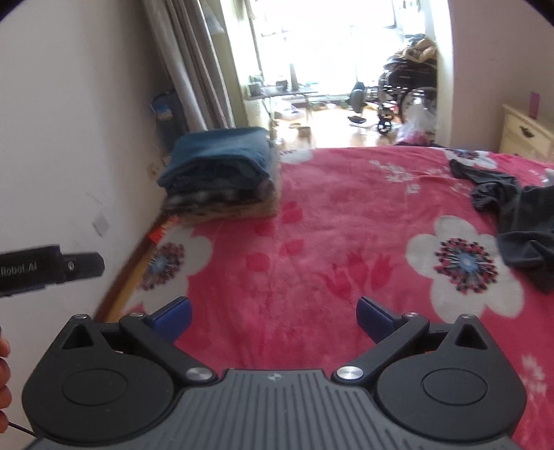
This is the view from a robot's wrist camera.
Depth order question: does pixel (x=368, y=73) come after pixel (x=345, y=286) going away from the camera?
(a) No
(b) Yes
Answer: (b) Yes
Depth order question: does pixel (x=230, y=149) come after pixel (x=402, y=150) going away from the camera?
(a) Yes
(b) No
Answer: (b) No
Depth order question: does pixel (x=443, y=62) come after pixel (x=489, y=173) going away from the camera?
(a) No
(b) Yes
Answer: (b) Yes
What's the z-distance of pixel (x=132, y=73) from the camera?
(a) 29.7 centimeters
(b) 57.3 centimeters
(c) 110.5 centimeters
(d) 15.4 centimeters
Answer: (c) 110.5 centimeters
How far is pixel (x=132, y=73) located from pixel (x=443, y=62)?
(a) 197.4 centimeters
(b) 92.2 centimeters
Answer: (a) 197.4 centimeters
